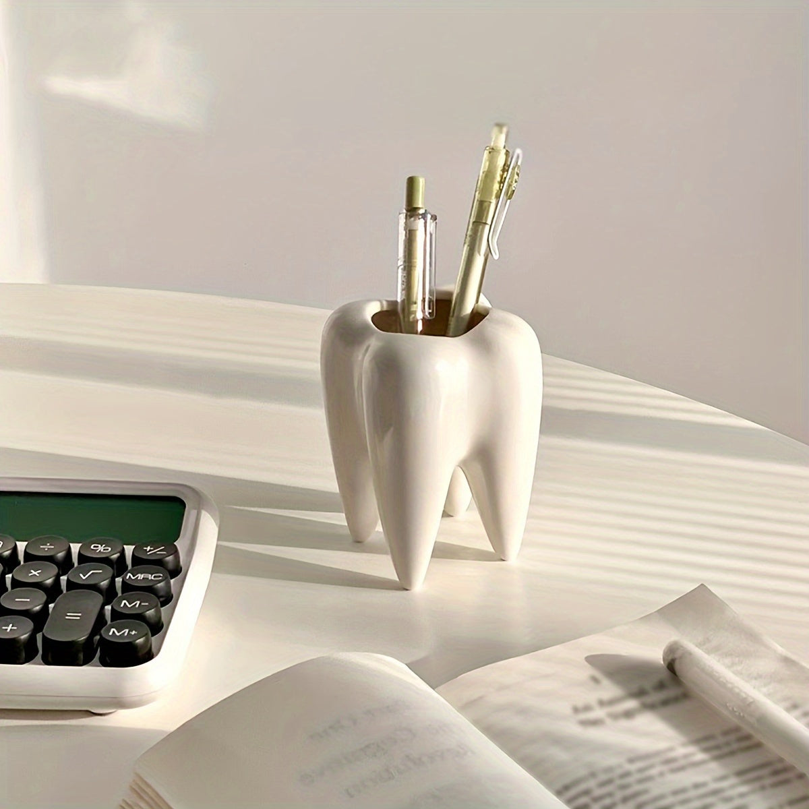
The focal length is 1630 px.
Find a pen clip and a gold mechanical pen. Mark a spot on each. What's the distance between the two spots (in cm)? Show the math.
Pen clip: pixel (504, 202), depth ≈ 59.6 cm
Gold mechanical pen: pixel (484, 226), depth ≈ 58.7 cm
Offset across the image ≈ 1.2 cm
Depth offset = 59.6 − 58.7 = 0.9 cm
Straight-line distance = √(offset across the image² + depth offset²) = √(1.2² + 0.9²) = 1.5 cm
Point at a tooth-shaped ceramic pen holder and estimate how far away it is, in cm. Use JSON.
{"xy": [432, 425], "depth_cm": 56.1}
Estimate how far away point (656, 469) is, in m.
0.691
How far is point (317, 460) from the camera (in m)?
0.694
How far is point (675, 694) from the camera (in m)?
0.507
